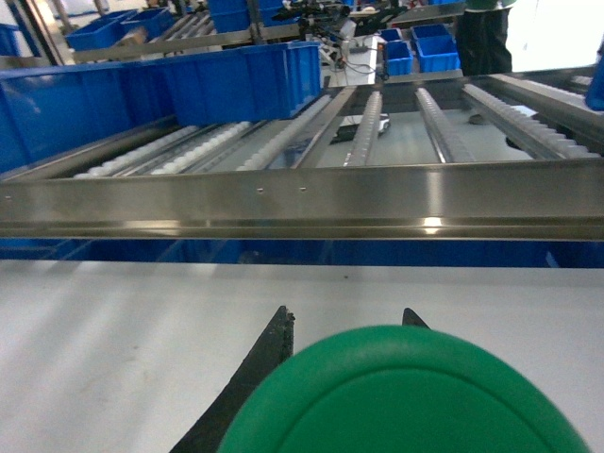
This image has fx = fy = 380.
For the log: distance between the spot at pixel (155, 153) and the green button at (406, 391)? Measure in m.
around 0.817 meters

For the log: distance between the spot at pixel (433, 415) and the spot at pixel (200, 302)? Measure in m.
around 0.516 meters

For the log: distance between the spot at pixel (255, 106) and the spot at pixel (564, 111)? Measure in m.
around 0.676 meters

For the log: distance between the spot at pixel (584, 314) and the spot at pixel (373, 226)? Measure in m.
around 0.273 meters

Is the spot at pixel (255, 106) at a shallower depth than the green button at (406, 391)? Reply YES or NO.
NO

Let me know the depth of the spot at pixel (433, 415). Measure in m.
around 0.069 meters

